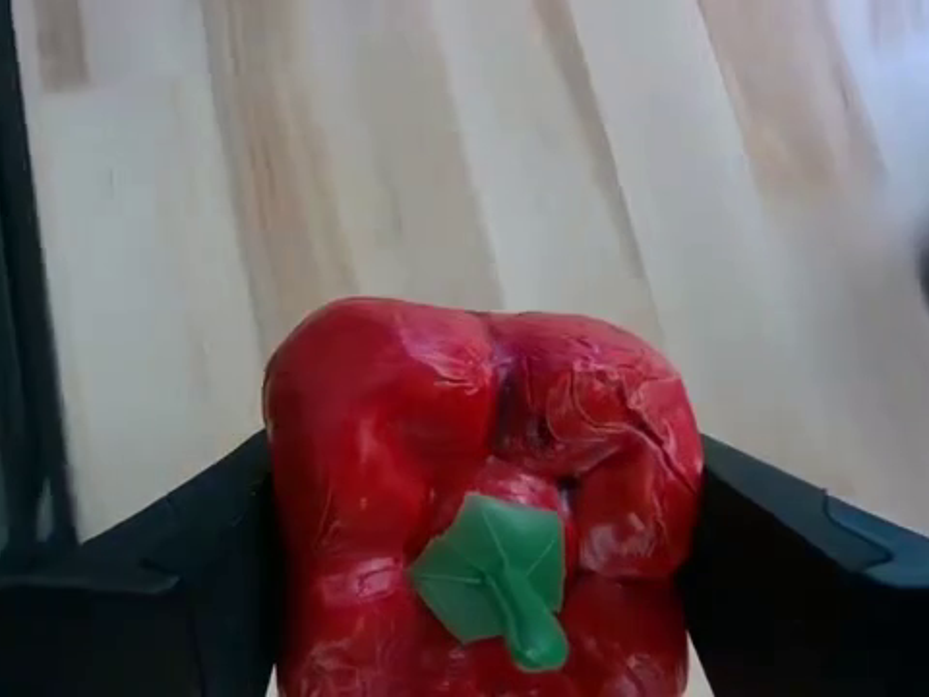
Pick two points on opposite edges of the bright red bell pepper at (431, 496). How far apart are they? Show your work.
Actual size ≈ 5.4 cm
Edges: (275, 496), (697, 496)
Size in pixels = 697 - 275 = 422 px
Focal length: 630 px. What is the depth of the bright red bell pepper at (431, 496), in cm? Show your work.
Distance from the camera = focal length * actual size / size in pixels = 630 * 5.4 / 422 = 8.1 cm
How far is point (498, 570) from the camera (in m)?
0.077
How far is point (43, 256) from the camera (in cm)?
20.3
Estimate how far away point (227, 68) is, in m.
0.213
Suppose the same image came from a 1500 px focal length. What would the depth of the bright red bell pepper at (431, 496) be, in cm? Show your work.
Distance from the camera = focal length * actual size / size in pixels = 1500 * 5.4 / 422 = 19.2 cm
